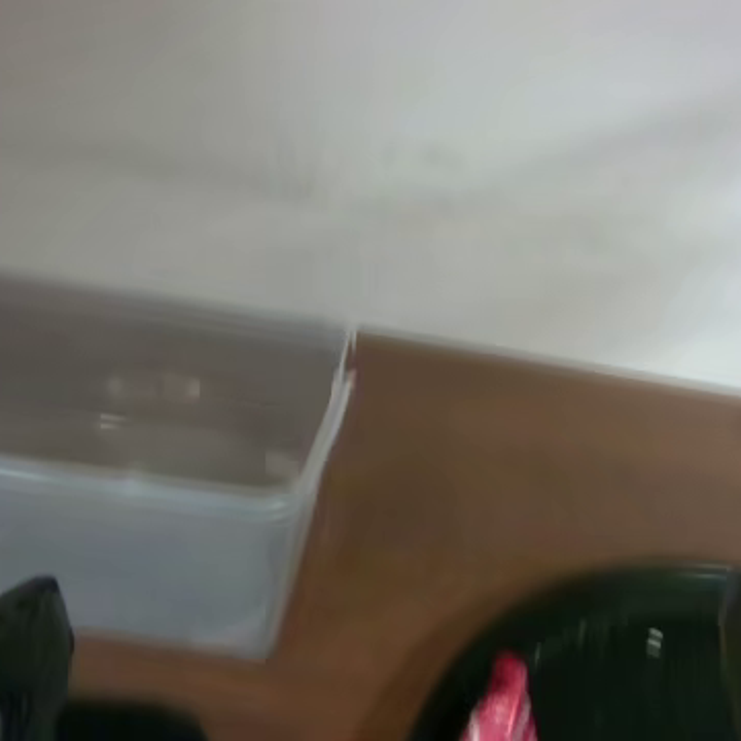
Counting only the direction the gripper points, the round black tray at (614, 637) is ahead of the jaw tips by 17.0 centimetres.
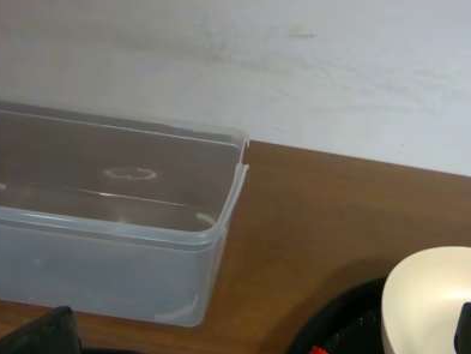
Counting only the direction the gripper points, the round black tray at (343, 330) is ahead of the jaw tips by 15.7 centimetres.
